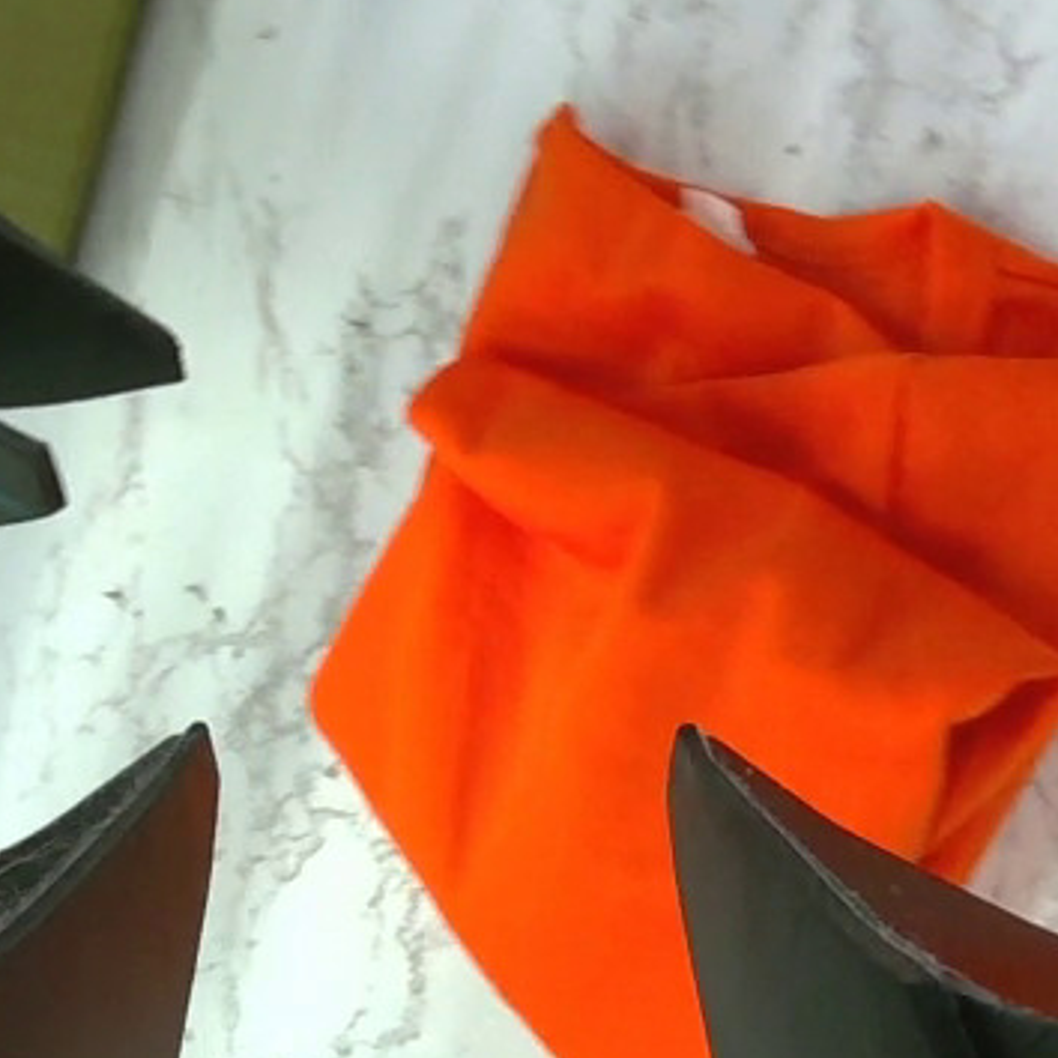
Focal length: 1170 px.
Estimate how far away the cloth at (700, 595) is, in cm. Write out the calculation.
Real size ≈ 21.3 cm
Endpoints: (479, 963), (934, 207)
Size in pixels = √((934 - 479)² + (963 - 207)²) = 882 px
Depth = focal length × real size / size in pixels = 1170 × 21.3 / 882 = 28.3 cm
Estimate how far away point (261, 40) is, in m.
0.474
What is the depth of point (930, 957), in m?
0.079
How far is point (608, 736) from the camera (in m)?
0.266
